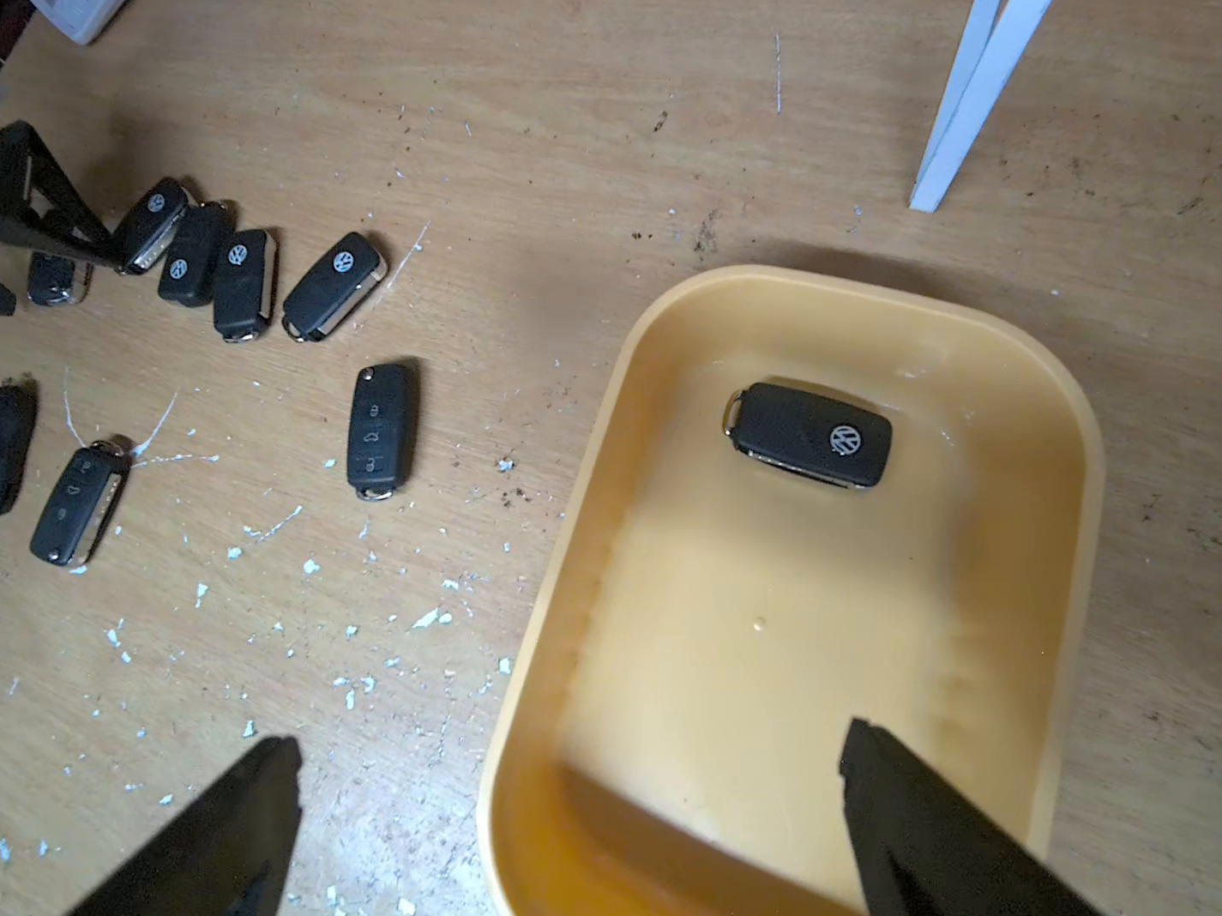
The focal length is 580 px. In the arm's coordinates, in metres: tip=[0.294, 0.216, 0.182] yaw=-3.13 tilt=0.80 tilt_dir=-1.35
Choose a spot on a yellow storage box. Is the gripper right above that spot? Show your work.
Yellow storage box: pixel (1085, 494)
Going straight down, the gripper lands at: (643, 684)
Offset right in the image ≈ 0.152 m
Offset up in the image ≈ 0.062 m
Image right, in the arm's axes = (cos(yaw), sin(yaw)) = (cos(-3.13), sin(-3.13)) = (-1.000, -0.012)
Image up, in the arm's axes = (-sin(yaw), cos(yaw)) = (0.012, -1.000)
Move = offset right × image right + offset up × image up = 0.152 × (-1.000, -0.012) + 0.062 × (0.012, -1.000) = (-0.151, -0.064) m
Goal = tip + move = (0.294, 0.216) + (-0.151, -0.064) = (0.143, 0.152) m
Length of the move = √((-0.151)² + (-0.064)²) = 0.164 m
Lined up (within 0.02 m)? 0.164 ≥ 0.02, so no
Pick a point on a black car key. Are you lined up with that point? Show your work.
Black car key: pixel (813, 433)
Going straight down, the gripper lands at: (643, 684)
Offset right in the image ≈ 0.079 m
Offset up in the image ≈ 0.099 m
Image right, in the arm's axes = (cos(yaw), sin(yaw)) = (cos(-3.13), sin(-3.13)) = (-1.000, -0.012)
Image up, in the arm's axes = (-sin(yaw), cos(yaw)) = (0.012, -1.000)
Move = offset right × image right + offset up × image up = 0.079 × (-1.000, -0.012) + 0.099 × (0.012, -1.000) = (-0.078, -0.100) m
Goal = tip + move = (0.294, 0.216) + (-0.078, -0.100) = (0.216, 0.116) m
Length of the move = √((-0.078)² + (-0.100)²) = 0.127 m
Lined up (within 0.02 m)? 0.127 ≥ 0.02, so no
